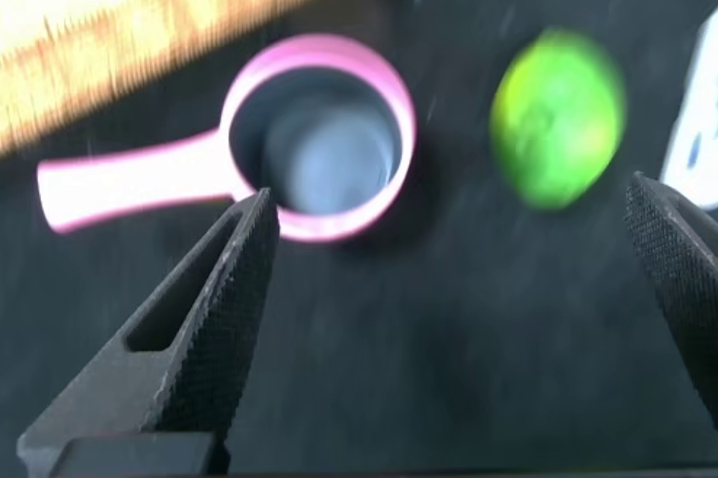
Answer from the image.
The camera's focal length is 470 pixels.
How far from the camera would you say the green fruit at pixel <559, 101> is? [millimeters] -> approx. 224 mm
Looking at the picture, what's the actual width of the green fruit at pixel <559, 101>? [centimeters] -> approx. 6.6 cm
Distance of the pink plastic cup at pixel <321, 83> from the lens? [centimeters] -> approx. 25.3 cm
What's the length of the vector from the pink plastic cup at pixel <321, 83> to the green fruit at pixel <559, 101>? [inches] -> approx. 4.9 in
